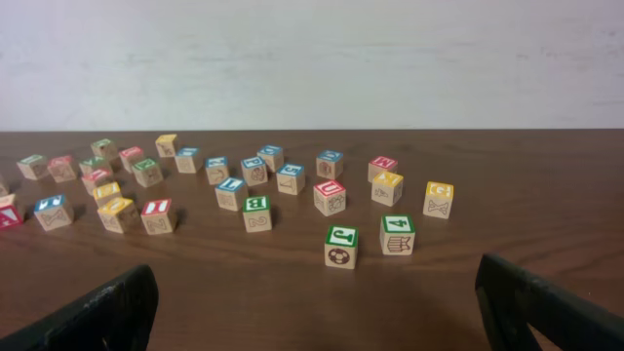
Q: In the camera view, is neither 'the gripper is left of the yellow-topped cube at column 386, row 191' nor 'the yellow-topped cube at column 386, row 191 is right of the gripper' false?
A: yes
Q: From which side of the photo should a sideways-moving cover start so that the yellow-topped cube at column 386, row 191 stays visible longer than the blue-lettered cube at column 53, row 208, right or left?
A: left
Q: If arms enter from the left and right edges of the photo and the nearer arm always does the grasp, should the right arm take the blue-lettered cube at column 53, row 208?
A: no
